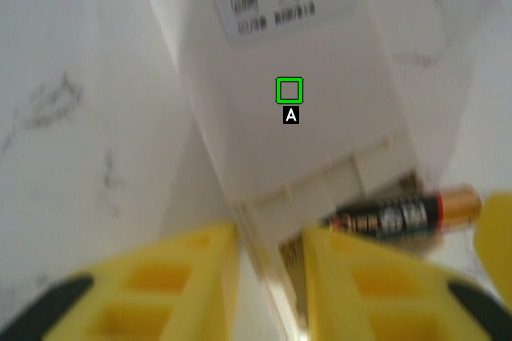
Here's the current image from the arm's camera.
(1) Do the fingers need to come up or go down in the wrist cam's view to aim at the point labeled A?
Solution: up
